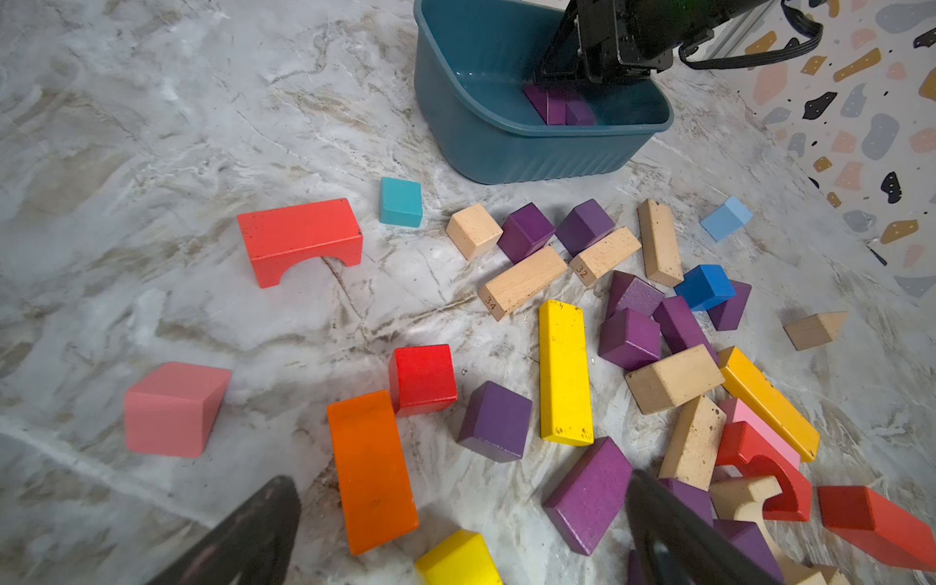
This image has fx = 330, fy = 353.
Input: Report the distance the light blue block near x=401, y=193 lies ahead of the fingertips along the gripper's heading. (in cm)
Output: approx. 17.4 cm
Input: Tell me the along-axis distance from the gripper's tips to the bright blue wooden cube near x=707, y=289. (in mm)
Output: approx. 190 mm
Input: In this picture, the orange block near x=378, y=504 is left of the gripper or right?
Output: left
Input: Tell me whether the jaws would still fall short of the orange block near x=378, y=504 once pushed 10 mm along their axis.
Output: yes
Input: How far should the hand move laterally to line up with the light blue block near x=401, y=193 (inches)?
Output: left 1.7 in
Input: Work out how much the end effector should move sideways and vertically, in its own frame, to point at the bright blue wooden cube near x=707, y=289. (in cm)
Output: right 20.7 cm / down 3.1 cm
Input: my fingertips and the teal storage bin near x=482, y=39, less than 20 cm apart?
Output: no
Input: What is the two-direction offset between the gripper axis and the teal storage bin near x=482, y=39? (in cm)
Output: right 1.9 cm / up 15.5 cm
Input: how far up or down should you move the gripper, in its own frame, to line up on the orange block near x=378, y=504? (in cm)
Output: down 4.8 cm
